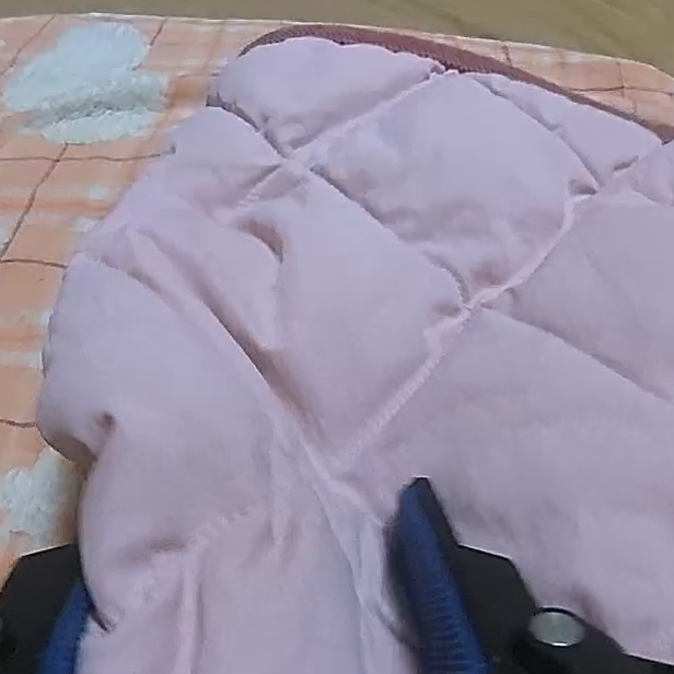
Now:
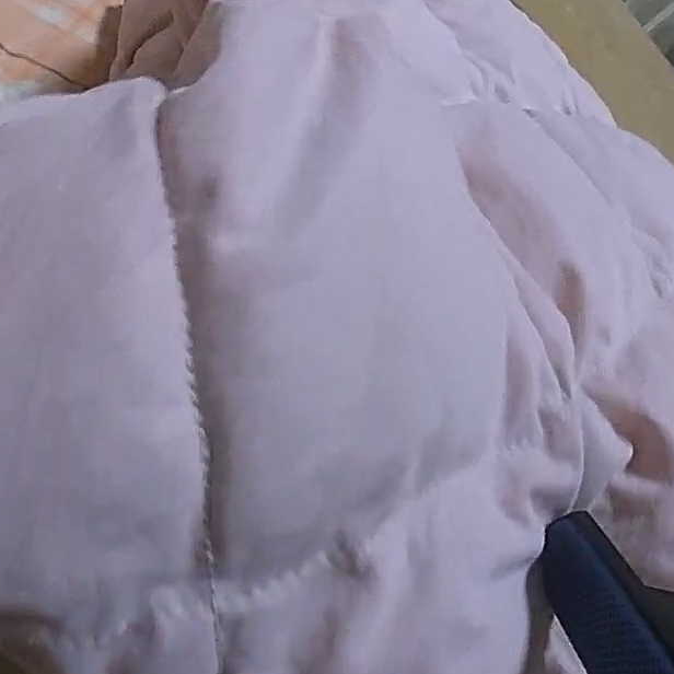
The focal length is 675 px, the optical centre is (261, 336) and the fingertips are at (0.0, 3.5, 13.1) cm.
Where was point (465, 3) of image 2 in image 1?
[407, 164]
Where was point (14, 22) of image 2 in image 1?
[9, 388]
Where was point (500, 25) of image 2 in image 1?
[460, 160]
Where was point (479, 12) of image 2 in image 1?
[428, 165]
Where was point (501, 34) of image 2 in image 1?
[464, 178]
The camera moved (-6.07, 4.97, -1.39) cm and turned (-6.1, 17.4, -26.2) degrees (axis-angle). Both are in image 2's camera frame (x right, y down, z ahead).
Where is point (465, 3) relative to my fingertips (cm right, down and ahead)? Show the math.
Same point in image 1: (407, 164)
Lens distortion: too large to triangulate
Estimated depth ~ 19.6 cm
Right of the camera ~ 6.7 cm
Down from the camera ~ -11.0 cm
From the fingertips = (right, down, depth) - fingertips = (6.7, -11.0, 19.6) - (0.0, 3.5, 13.1) = (6.7, -14.5, 6.5) cm
Would closing now pinch that exact spot? no
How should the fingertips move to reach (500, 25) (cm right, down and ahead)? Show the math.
Same point in image 1: (460, 160)
Lens distortion: too large to triangulate
Estimated depth ~ 19.9 cm
Right of the camera ~ 8.0 cm
Down from the camera ~ -10.4 cm
From the fingertips = (right, down, depth) - fingertips = (8.0, -10.4, 19.9) - (0.0, 3.5, 13.1) = (8.0, -13.9, 6.8) cm
Would closing now pinch that exact spot? no
